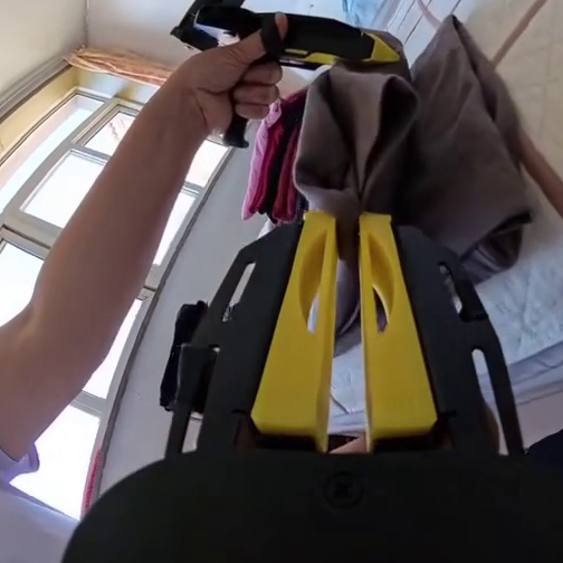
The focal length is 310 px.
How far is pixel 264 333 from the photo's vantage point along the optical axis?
0.08 meters

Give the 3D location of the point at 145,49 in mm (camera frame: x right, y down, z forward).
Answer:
(-1167, -1741, 1959)

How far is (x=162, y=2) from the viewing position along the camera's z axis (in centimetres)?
162.7

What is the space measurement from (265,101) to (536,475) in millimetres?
264

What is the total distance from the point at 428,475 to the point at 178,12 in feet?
8.67

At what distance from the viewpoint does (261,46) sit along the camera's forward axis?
0.19 meters

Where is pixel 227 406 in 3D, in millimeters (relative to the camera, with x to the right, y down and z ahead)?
(-13, 27, 67)

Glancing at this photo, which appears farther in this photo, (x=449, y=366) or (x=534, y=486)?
(x=449, y=366)

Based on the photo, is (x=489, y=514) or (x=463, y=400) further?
(x=463, y=400)

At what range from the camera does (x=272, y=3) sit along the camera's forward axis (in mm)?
1582

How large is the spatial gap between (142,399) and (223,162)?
4.811 ft

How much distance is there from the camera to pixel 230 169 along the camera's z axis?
1.95 meters

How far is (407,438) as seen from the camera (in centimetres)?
5.8

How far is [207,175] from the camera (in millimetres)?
2060

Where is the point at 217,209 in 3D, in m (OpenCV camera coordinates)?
(-0.382, -0.409, 1.793)

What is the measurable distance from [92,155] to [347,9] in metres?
1.91

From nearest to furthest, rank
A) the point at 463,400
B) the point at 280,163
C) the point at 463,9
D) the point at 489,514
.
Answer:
1. the point at 489,514
2. the point at 463,400
3. the point at 463,9
4. the point at 280,163

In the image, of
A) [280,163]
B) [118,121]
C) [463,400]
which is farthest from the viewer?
[118,121]

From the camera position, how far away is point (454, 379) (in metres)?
0.06

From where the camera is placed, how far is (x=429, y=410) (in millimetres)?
59

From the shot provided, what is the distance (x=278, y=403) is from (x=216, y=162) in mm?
2277

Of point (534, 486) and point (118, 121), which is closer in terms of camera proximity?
point (534, 486)

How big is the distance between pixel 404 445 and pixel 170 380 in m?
0.99
